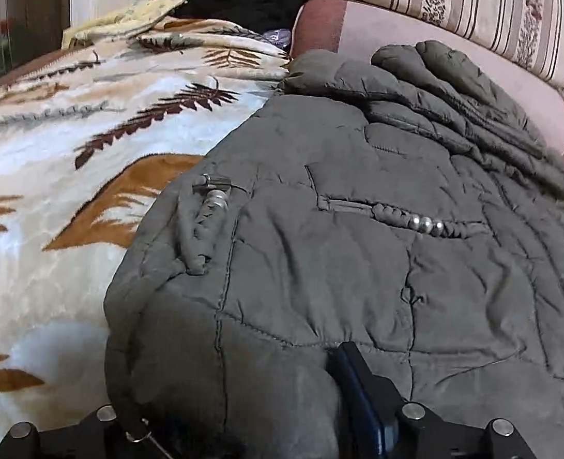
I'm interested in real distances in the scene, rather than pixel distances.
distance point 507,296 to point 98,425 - 19.6 cm.
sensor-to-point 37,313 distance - 11.3 cm.
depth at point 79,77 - 39.7 cm.
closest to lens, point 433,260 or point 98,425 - Point 98,425.
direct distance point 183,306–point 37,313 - 8.6 cm.
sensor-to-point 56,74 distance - 41.9 cm.
